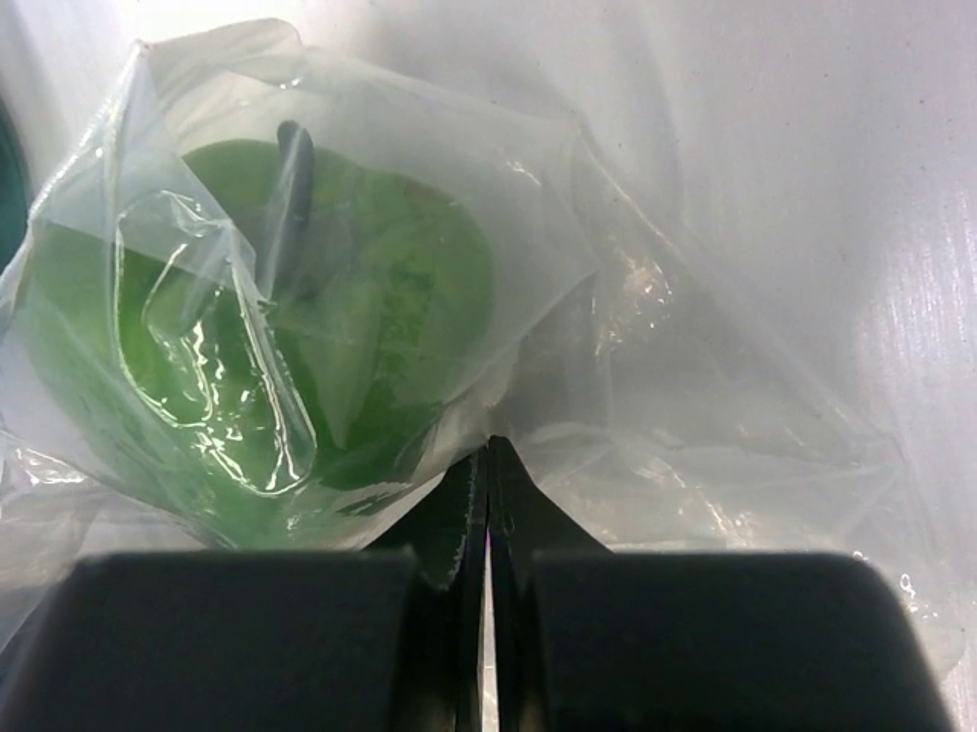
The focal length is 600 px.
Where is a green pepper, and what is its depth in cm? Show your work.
Position in the image: (232, 407)
Opposite edges: (70, 228), (436, 424)
Size in pixels = sqrt((436 - 70)^2 + (424 - 228)^2) = 415 px
True size: about 7.6 cm
Depth = focal length * true size / size in pixels = 600 * 7.6 / 415 = 11.0 cm
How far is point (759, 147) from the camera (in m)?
0.108
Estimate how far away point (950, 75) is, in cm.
9.4
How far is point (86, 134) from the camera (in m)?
0.174
